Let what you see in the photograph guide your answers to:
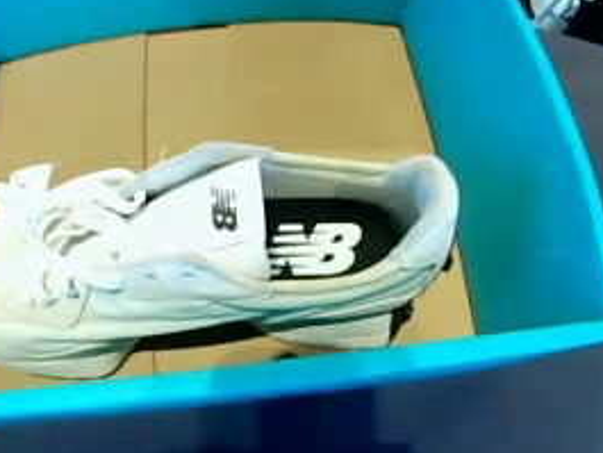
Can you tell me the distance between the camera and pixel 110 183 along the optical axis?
20.8 centimetres

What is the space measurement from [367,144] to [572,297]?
18.5 cm

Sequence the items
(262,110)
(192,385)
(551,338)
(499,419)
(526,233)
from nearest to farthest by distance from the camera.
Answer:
1. (192,385)
2. (551,338)
3. (526,233)
4. (499,419)
5. (262,110)

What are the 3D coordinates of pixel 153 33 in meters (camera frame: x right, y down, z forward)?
(-0.117, -0.166, 0.363)

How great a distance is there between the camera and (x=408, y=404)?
0.284 m

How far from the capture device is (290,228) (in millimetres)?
262

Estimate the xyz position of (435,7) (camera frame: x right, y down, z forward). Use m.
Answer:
(0.097, -0.169, 0.325)

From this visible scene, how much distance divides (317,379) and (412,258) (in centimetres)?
7.9

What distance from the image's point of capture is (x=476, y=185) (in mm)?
298

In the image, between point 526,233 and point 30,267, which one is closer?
point 30,267

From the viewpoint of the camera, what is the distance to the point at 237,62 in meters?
0.359

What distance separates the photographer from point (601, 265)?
0.609 feet

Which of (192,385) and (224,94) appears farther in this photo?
(224,94)

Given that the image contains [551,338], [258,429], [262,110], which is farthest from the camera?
[262,110]

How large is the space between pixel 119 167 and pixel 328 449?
9.20 inches

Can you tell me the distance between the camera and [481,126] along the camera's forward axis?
288mm

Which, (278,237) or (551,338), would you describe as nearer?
(551,338)

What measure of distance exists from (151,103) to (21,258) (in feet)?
0.545

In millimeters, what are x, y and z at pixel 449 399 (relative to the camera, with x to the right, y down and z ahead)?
(98, 109, 288)

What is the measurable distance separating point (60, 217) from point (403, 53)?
0.301 meters

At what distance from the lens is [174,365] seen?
0.275 metres

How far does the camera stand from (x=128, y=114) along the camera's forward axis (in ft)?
1.089

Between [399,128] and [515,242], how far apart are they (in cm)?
13.5
